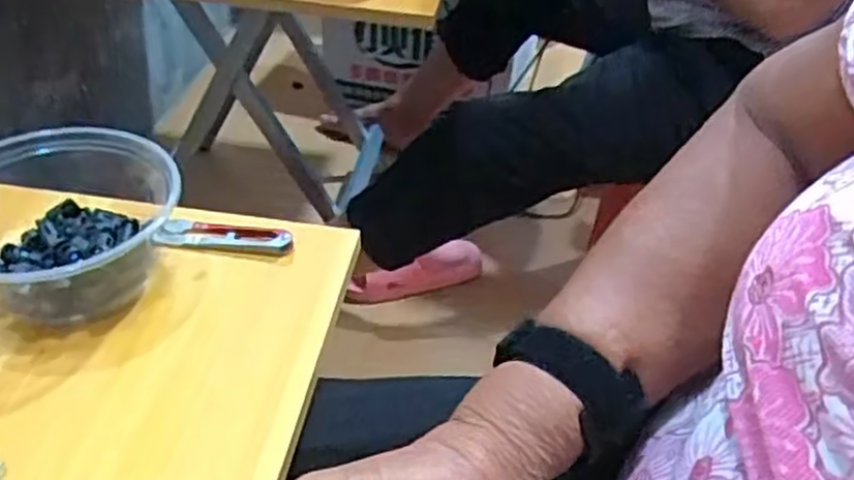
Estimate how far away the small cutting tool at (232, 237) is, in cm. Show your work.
Edge pixels: (158, 231), (292, 243)
Actual size across the line of sight ≈ 8.5 cm
Size in pixels = √((292 - 158)² + (243 - 231)²) = 135 px
Focal length ≈ 780 px
Distance from the camera = focal length · actual size / size in pixels = 780 · 8.5 / 135 = 49.1 cm
